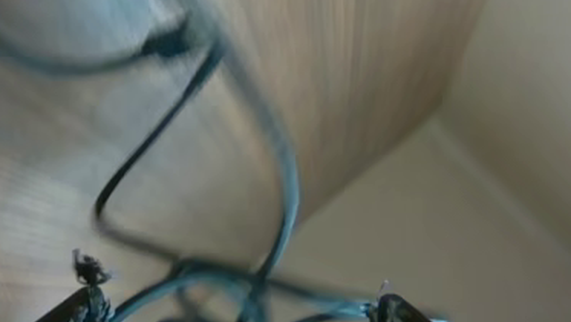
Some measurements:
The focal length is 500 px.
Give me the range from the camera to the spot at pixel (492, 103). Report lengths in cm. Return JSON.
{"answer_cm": 85.2}

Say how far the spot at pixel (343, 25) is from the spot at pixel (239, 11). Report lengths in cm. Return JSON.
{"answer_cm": 15.0}

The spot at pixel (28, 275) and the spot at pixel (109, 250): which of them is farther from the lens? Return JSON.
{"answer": "spot at pixel (109, 250)"}

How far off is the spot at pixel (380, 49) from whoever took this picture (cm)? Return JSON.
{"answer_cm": 56.4}

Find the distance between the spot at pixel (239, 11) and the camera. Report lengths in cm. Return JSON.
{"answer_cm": 33.1}

